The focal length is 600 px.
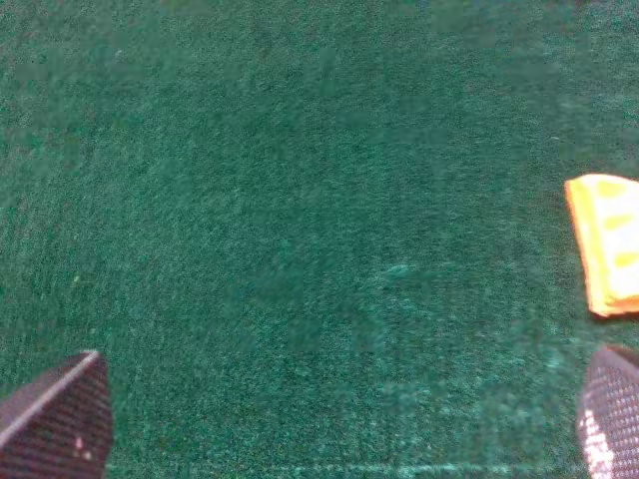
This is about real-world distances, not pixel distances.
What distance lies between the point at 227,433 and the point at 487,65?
298mm

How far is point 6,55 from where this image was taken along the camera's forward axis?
41.7 cm

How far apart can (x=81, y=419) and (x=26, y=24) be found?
40.0 cm

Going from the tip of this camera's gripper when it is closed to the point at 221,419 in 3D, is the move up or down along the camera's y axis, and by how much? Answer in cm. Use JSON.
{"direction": "down", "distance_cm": 7.1}

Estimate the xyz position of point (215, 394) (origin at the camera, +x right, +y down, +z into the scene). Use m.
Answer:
(-0.064, 0.088, 0.353)

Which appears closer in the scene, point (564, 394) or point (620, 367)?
point (620, 367)

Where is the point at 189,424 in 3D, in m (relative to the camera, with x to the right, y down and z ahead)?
(-0.077, 0.103, 0.347)

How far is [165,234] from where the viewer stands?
38.2 cm

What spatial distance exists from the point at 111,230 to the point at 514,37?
1.003 feet

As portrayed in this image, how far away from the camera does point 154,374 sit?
0.35m

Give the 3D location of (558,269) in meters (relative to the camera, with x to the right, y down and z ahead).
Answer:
(0.146, 0.017, 0.382)

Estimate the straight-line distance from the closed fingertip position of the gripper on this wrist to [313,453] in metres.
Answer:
0.24

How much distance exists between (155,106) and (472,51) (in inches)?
8.77

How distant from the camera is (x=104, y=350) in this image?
0.36 meters

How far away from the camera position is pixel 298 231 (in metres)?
0.39

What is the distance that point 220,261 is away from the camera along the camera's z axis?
0.38 meters

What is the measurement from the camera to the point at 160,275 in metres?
0.37

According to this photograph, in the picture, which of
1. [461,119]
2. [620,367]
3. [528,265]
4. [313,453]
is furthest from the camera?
[461,119]

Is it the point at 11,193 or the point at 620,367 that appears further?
the point at 11,193

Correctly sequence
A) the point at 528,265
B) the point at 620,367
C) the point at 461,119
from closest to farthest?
1. the point at 620,367
2. the point at 528,265
3. the point at 461,119

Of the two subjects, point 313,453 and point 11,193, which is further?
point 11,193

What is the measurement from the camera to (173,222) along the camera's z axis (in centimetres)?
38.4

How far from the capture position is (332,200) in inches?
15.43

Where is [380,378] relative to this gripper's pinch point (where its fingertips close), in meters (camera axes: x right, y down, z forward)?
(0.030, 0.050, 0.235)

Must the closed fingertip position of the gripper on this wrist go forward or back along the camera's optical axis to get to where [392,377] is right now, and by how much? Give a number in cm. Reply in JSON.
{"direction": "forward", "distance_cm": 23.5}

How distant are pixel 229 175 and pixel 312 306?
103 mm

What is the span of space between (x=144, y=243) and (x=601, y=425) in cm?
31.3
